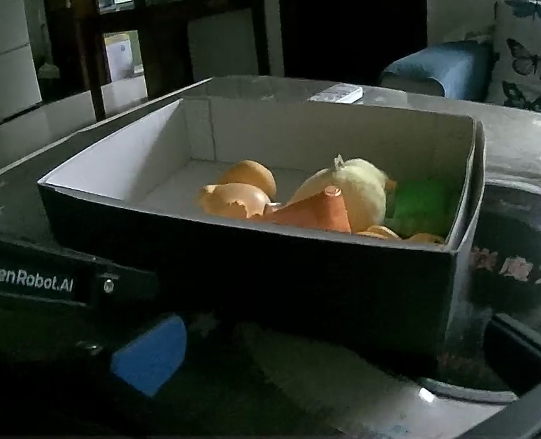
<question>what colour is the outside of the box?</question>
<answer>The outside of the box is black.</answer>
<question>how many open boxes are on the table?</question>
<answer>Just one.</answer>
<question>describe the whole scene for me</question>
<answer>An open box with a few toy-like items in it sits on a dark, shiny tabletop. Parts of a gripper show at the edges of the frame, and there's some furniture in the dim background, including something with a butterfly pattern.</answer>
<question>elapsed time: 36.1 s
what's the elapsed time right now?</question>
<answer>36.1 s</answer>
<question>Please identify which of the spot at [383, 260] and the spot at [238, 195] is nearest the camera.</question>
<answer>the spot at [383, 260]</answer>
